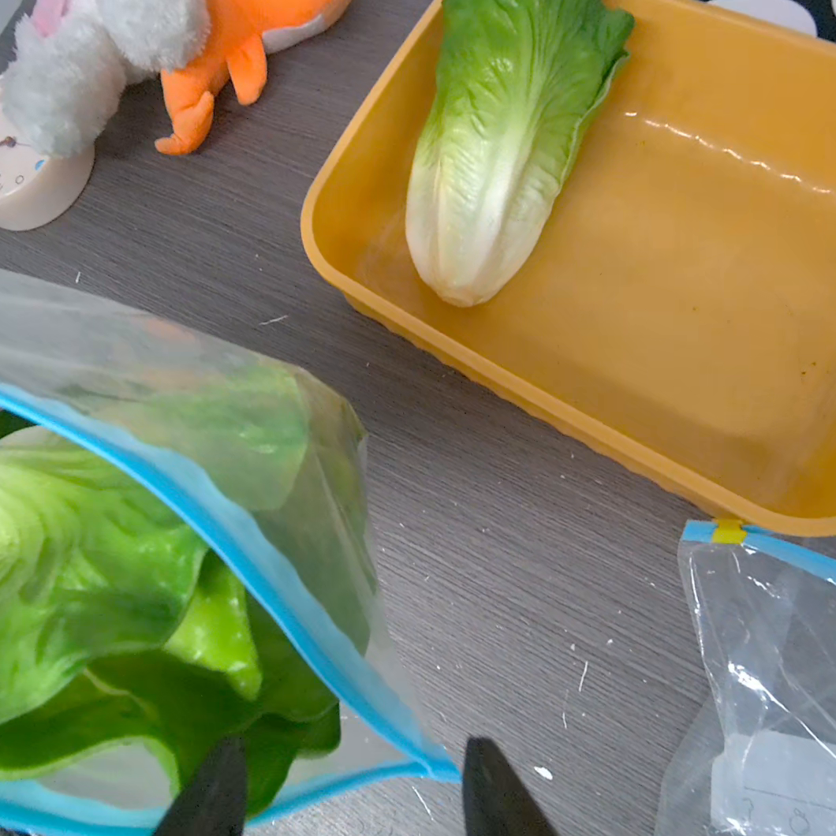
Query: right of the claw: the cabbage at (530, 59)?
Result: Yes
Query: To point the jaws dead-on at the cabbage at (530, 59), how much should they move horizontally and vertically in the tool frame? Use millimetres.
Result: 84 millimeters to the right / 140 millimeters up
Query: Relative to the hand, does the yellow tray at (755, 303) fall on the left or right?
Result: Right
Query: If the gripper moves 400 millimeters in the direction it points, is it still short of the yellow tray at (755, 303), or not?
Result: No
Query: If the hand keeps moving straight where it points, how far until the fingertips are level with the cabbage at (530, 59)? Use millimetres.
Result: 280 millimeters
